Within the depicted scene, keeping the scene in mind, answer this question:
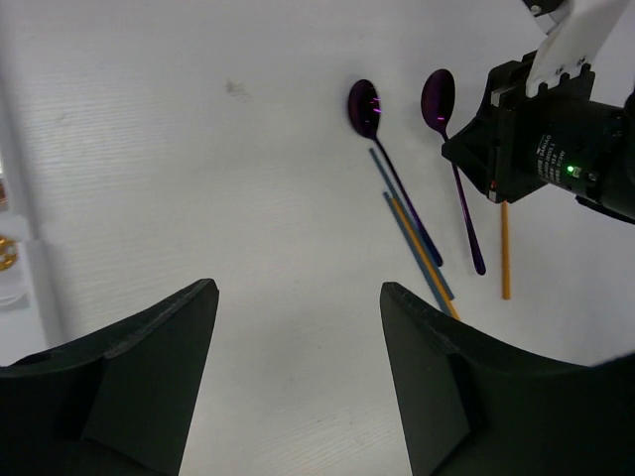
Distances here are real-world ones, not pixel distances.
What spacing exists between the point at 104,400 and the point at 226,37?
325mm

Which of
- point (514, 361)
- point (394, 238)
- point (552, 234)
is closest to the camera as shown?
point (514, 361)

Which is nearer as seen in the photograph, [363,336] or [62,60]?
[62,60]

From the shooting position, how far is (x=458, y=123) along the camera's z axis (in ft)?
1.371

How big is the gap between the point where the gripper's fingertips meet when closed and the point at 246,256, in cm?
19.5

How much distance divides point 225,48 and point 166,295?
0.211 metres

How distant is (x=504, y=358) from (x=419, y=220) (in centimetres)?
34.0

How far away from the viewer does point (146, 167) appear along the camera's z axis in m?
0.304

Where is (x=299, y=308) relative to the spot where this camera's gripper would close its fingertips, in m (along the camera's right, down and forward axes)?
(-0.008, 0.042, 0.208)

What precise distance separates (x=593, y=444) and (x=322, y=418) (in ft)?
1.182

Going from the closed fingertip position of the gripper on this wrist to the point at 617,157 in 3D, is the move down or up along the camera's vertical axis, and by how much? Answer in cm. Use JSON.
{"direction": "up", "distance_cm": 6.6}

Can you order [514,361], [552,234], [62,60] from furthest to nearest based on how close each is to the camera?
[552,234]
[62,60]
[514,361]

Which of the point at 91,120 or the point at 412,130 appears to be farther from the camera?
the point at 412,130

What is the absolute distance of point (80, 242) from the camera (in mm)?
289

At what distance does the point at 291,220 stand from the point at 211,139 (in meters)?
0.097

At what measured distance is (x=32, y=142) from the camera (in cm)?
27.5

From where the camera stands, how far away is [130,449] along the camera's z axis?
82 mm

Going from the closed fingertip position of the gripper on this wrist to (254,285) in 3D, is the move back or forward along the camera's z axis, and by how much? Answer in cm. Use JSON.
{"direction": "forward", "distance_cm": 19.2}

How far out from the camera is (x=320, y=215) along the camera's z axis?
0.362 m

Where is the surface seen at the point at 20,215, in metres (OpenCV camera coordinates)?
(-0.207, -0.020, 0.270)

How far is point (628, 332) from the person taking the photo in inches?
21.63

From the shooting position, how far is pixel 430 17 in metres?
0.399

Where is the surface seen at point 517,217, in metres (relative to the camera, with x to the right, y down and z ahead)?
(0.242, -0.032, 0.457)

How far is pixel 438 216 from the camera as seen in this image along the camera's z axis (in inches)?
16.26

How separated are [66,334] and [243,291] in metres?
0.137

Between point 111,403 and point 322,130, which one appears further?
point 322,130

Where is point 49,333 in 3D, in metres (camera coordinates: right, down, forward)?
(-0.191, 0.065, 0.277)
